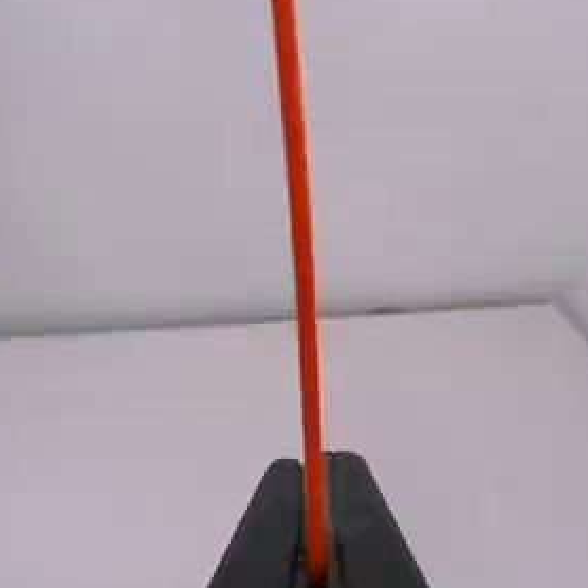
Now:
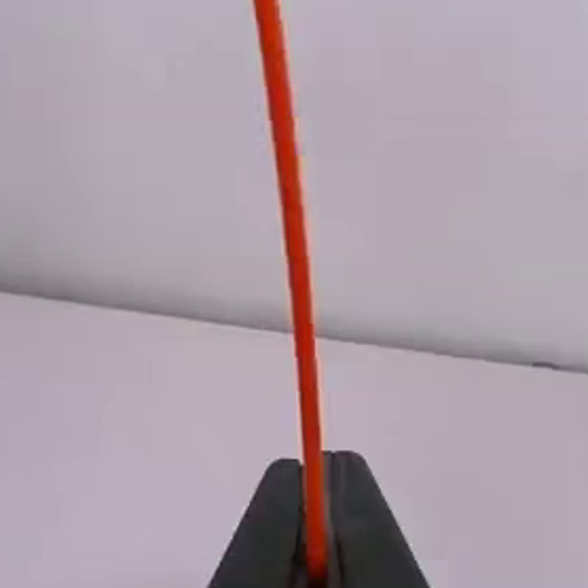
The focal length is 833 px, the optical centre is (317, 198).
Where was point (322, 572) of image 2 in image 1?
on the gripper
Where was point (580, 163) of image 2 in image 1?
[380, 106]
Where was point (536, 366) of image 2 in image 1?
[382, 314]
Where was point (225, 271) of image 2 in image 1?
[19, 281]
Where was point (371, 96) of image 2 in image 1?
[130, 74]
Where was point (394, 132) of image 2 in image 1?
[167, 107]
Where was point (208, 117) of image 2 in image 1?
out of view
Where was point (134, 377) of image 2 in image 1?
out of view
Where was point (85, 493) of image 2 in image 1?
out of view
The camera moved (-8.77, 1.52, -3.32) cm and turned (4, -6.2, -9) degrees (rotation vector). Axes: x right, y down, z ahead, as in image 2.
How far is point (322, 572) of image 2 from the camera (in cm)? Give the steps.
Match in image 1: it moves with the camera, so can't triangulate
Depth ≈ 7.3 cm
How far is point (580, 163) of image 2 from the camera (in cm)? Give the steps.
Match in image 1: (380, 106)
Lens distortion: small
Without the rotation = (380, 106) rotated by (-4, 6.2, 9) degrees = (480, 182)
Parallax in x = 480 - 580 = -100 px
Pixels from centre = 480 - 317 = 163 px
Depth = (focal length * move right - pixels from centre * move ahead) / parallax = (833 * (-8.77) - 163 * (-3.32)) / (-100) = (-7305.41 - (-541.16)) / (-100) = -6764.25 / (-100) = 67.6 cm
